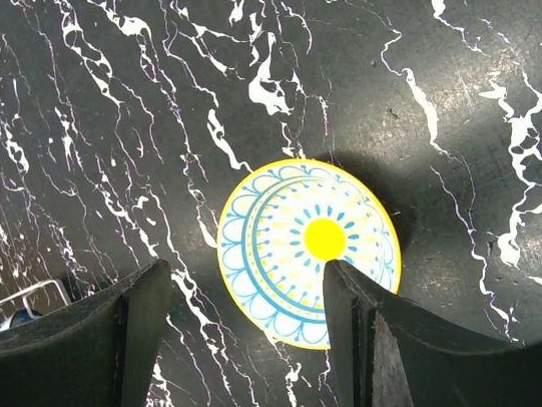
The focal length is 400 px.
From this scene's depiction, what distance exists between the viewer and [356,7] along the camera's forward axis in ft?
0.844

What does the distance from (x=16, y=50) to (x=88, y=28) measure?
109 mm

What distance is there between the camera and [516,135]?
0.230 meters

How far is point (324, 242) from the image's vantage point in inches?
11.17

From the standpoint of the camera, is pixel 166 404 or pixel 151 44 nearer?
pixel 151 44

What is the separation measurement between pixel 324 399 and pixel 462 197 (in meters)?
0.196

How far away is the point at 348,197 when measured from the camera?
10.40 inches

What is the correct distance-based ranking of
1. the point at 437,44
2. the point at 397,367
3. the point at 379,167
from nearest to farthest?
the point at 397,367, the point at 437,44, the point at 379,167

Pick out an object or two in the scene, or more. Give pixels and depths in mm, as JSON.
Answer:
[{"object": "yellow bowl", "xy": [310, 251], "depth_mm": 289}]

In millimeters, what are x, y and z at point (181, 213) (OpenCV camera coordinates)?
(-79, 9, 350)

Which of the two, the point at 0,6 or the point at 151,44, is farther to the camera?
the point at 0,6

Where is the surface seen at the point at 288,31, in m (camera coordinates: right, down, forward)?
(0.012, -0.119, 0.279)

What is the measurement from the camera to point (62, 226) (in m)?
0.426

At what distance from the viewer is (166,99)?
335mm

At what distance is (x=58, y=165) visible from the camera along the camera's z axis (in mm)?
411

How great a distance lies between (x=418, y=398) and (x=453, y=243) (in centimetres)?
21.1

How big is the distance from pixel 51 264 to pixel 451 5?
45.7cm

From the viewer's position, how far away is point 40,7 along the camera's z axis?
381mm
